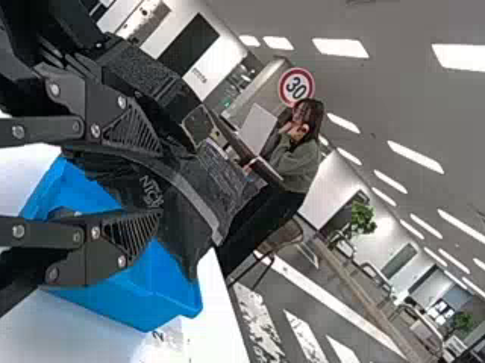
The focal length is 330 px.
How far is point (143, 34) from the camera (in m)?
6.399
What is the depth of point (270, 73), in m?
6.144
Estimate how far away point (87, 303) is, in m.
0.374
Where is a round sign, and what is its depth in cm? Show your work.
Pixel: (297, 79)
Opposite edges: (280, 93), (312, 77)
Size in pixels = sqrt((312 - 280)^2 + (93 - 77)^2) = 36 px
Real size ≈ 40.6 cm
Depth = focal length * real size / size in pixels = 330 * 40.6 / 36 = 372.2 cm
